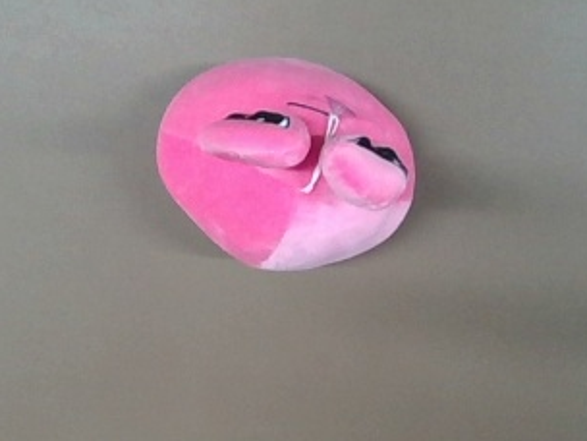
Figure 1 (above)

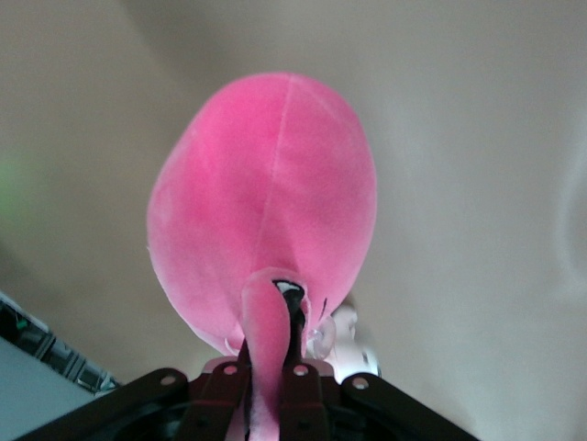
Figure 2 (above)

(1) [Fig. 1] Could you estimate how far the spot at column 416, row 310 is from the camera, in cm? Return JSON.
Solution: {"value_cm": 62.8}
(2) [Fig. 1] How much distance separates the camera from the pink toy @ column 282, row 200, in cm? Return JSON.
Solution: {"value_cm": 47.6}
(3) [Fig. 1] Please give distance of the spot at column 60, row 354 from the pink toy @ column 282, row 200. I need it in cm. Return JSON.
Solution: {"value_cm": 28.9}
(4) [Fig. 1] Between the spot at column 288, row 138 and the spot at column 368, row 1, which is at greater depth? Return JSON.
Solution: {"value": "spot at column 368, row 1"}
